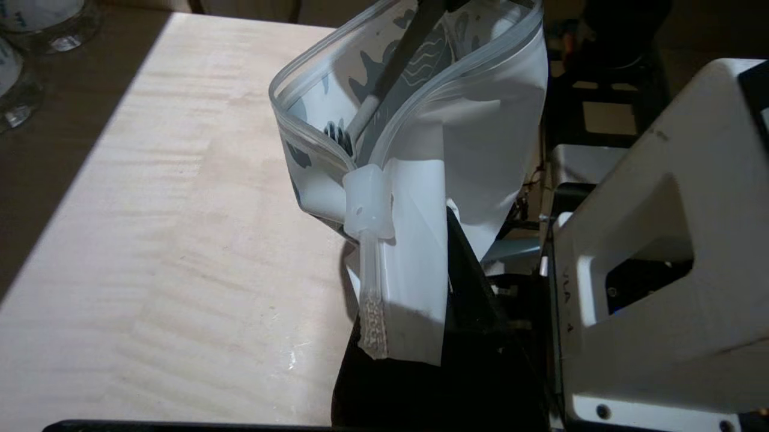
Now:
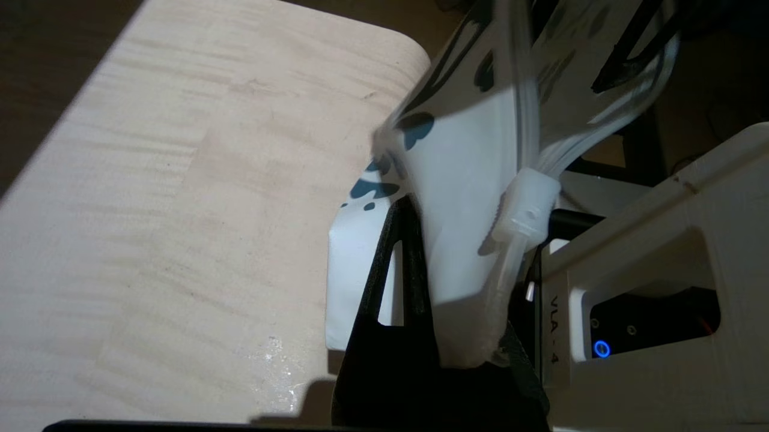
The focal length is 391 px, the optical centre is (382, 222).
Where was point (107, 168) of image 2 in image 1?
[132, 180]
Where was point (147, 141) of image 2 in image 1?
[163, 155]
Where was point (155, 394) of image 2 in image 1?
[177, 359]
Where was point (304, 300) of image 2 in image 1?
[299, 275]
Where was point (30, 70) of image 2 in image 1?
[71, 109]
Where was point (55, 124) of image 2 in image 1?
[91, 150]
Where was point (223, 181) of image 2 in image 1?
[226, 181]
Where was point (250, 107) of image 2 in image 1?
[247, 116]
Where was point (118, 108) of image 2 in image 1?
[138, 131]
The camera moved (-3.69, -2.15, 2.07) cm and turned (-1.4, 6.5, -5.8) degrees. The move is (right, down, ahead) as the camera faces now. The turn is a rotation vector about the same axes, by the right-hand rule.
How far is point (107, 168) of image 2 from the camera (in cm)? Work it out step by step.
Same point in image 1: (132, 180)
Lens distortion: small
Corrected for the turn = (132, 180) rotated by (1.4, -6.5, 5.8) degrees = (70, 137)
Parallax in x = 70 - 107 = -37 px
Pixels from centre = 70 - 382 = -312 px
Depth = (focal length * move right - pixels from centre * move ahead) / parallax = (391 * (-3.69) - (-312) * 2.07) / (-37) = (-1442.79 - (-645.84)) / (-37) = -796.95 / (-37) = 21.5 cm
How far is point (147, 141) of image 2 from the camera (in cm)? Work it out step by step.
Same point in image 1: (163, 155)
Lens distortion: small
Corrected for the turn = (163, 155) rotated by (1.4, -6.5, 5.8) degrees = (108, 114)
Parallax in x = 108 - 147 = -39 px
Pixels from centre = 108 - 382 = -274 px
Depth = (focal length * move right - pixels from centre * move ahead) / parallax = (391 * (-3.69) - (-274) * 2.07) / (-39) = (-1442.79 - (-567.18)) / (-39) = -875.61 / (-39) = 22.5 cm
